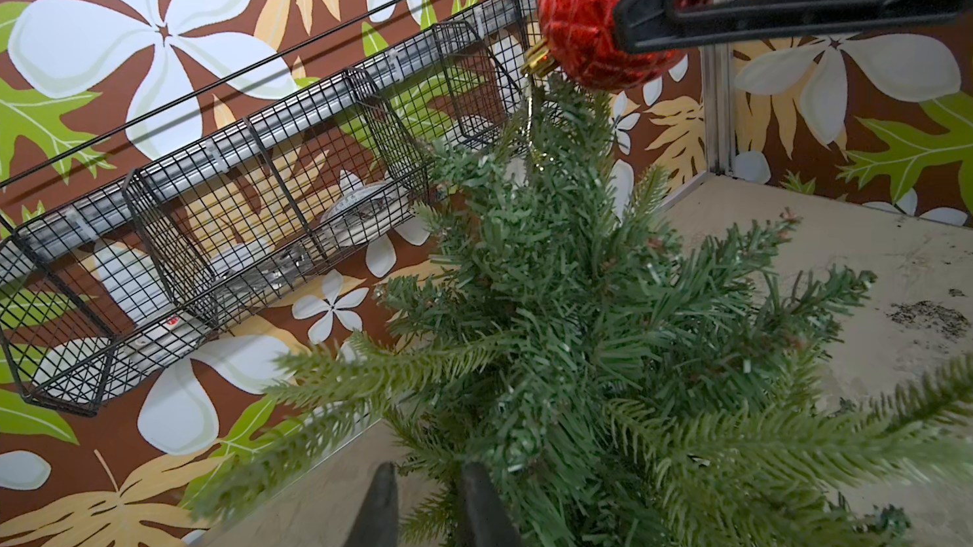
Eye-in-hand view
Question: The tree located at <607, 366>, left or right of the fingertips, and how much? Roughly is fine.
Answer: Around 8 centimeters right.

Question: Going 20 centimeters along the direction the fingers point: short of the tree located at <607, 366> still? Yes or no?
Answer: No.

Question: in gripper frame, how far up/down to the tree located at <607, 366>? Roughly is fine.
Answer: The gripper should go 5 centimeters down.

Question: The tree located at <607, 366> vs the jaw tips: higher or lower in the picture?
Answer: In the picture, the tree located at <607, 366> appears higher than the jaw tips.

